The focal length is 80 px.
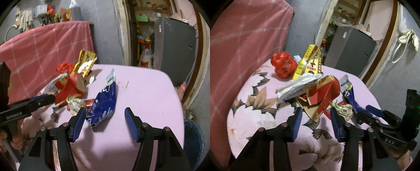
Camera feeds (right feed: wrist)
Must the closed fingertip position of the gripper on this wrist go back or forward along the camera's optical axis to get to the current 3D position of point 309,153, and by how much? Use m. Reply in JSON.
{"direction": "back", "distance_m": 0.043}

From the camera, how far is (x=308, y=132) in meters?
0.118

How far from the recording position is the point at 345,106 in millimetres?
147

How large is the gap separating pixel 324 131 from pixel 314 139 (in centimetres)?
2.4

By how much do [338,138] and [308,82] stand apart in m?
0.092

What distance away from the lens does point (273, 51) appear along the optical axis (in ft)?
0.987

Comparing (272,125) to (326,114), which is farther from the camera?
(326,114)

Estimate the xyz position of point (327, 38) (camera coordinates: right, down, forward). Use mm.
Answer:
(238, -953, 1309)

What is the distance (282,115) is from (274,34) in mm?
299

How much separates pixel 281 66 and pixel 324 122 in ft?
0.484

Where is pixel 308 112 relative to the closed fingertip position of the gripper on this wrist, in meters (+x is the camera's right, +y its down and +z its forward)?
(-0.013, 0.009, 0.014)

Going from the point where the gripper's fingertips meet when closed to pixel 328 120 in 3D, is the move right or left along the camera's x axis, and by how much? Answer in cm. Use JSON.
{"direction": "right", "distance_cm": 2.6}

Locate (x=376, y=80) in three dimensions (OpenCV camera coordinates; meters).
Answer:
(0.718, -0.094, 0.734)

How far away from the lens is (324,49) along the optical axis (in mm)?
1385

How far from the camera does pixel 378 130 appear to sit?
0.289ft

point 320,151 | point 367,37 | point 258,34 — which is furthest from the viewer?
point 367,37

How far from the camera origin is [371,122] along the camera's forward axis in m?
0.112

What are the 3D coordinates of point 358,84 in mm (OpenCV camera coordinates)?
(192, -20, 321)

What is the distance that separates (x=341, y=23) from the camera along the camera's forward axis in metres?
1.231

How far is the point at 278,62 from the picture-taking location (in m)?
0.157

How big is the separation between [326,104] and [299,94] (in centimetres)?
5.4

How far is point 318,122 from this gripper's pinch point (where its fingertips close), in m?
0.028

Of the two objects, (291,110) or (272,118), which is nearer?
(272,118)

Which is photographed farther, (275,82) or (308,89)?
(275,82)

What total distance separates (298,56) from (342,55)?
879mm

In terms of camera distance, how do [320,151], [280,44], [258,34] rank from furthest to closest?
1. [280,44]
2. [258,34]
3. [320,151]

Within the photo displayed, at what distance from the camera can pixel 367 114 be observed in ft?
0.425
